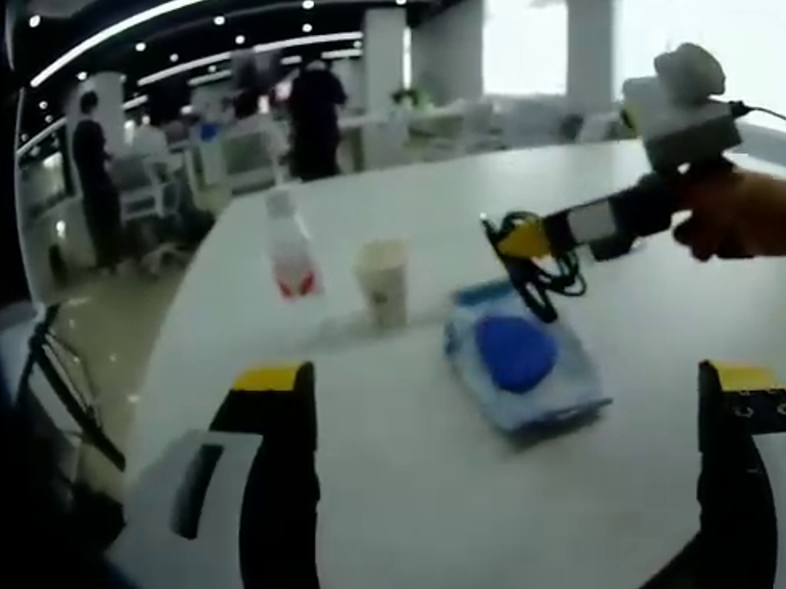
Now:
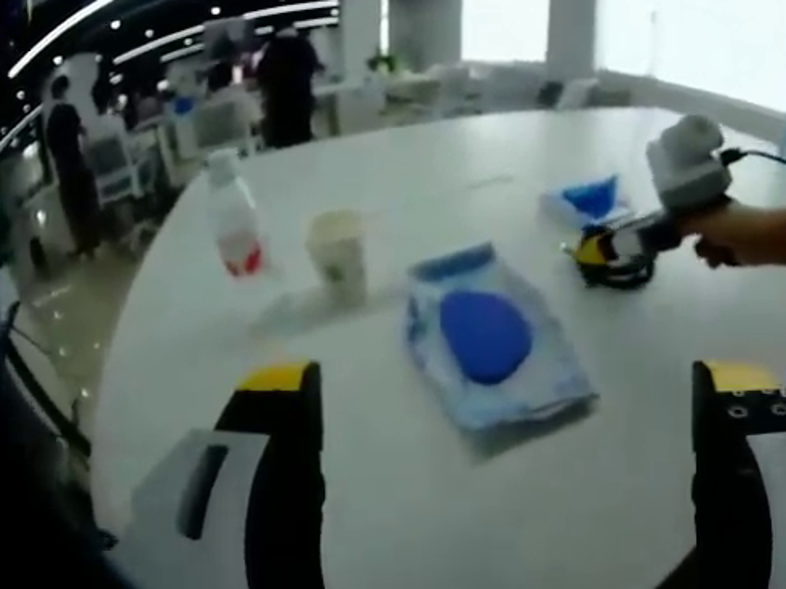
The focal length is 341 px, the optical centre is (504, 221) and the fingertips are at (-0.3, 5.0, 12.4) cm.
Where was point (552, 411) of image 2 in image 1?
[571, 414]
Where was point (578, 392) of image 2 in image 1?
[594, 397]
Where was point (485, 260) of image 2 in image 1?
[515, 287]
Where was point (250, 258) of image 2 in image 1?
[304, 282]
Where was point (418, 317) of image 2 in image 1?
[454, 337]
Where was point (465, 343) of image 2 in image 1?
[498, 358]
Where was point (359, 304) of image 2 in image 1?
[399, 325]
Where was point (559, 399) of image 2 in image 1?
[578, 403]
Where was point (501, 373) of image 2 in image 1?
[529, 383]
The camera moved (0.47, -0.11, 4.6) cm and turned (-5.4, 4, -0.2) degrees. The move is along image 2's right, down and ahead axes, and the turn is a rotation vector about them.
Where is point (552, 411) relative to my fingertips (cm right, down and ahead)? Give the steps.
In image 1: (571, 414)
Lens distortion: too large to triangulate
Estimated depth ≈ 21.2 cm
Right of the camera ≈ 3.3 cm
Down from the camera ≈ 13.4 cm
From the fingertips = (right, down, depth) - fingertips = (3.3, 13.4, 21.2) - (-0.3, 5.0, 12.4) = (3.6, 8.4, 8.8) cm
Between the fingers? no
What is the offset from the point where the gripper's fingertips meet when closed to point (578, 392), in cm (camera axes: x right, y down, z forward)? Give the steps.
In image 1: (594, 397)
Lens distortion: too large to triangulate
Estimated depth ≈ 22.7 cm
Right of the camera ≈ 5.5 cm
Down from the camera ≈ 12.8 cm
From the fingertips = (right, down, depth) - fingertips = (5.5, 12.8, 22.7) - (-0.3, 5.0, 12.4) = (5.8, 7.8, 10.3) cm
Between the fingers? no
